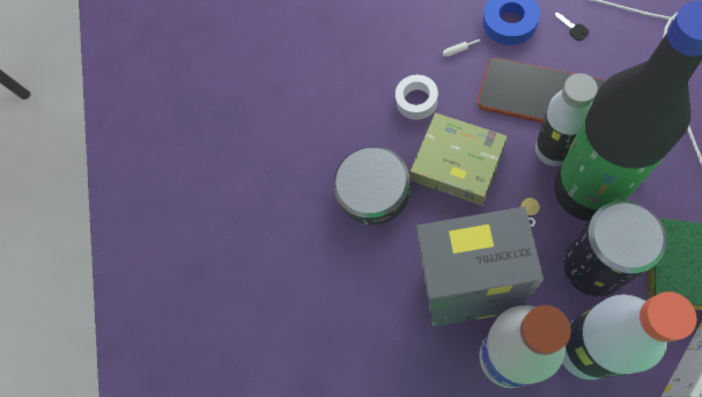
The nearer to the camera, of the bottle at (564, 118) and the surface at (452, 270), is the surface at (452, 270).
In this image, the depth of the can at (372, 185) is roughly 62cm.
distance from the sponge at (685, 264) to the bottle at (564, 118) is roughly 20cm
